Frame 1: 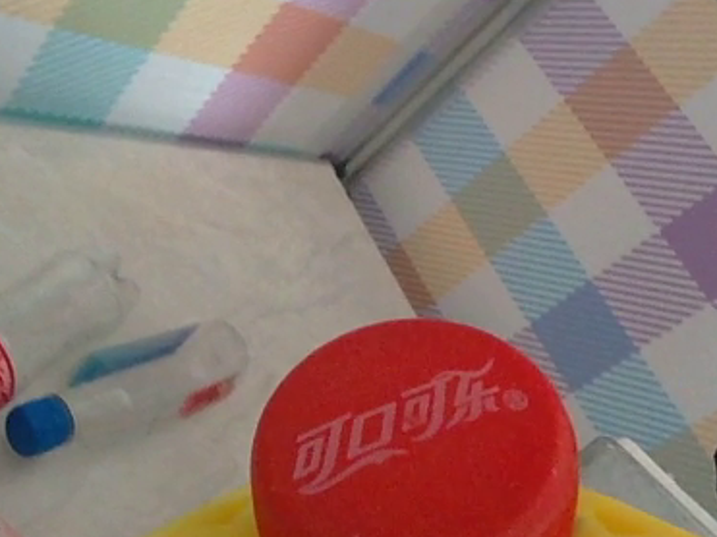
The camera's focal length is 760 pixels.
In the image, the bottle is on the left.
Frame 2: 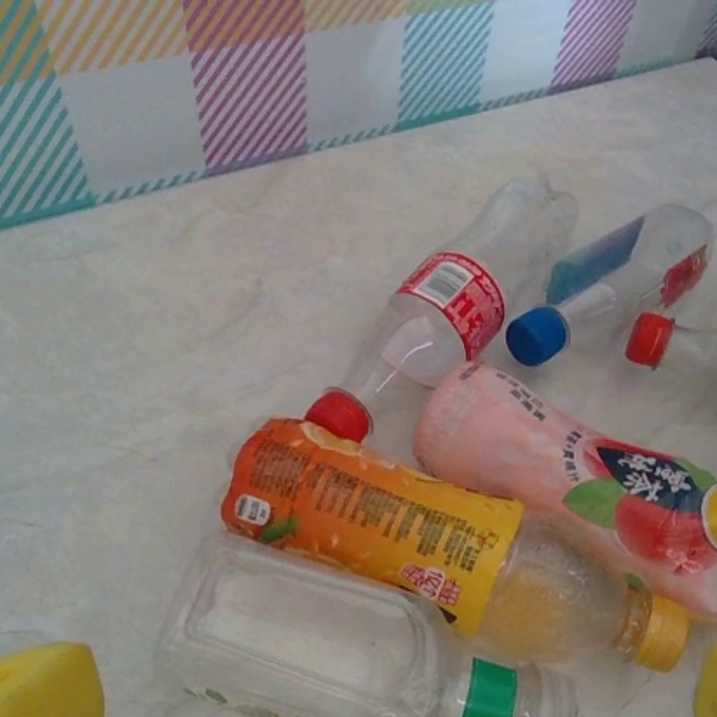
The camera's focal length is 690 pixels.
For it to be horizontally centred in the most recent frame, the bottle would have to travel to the left.
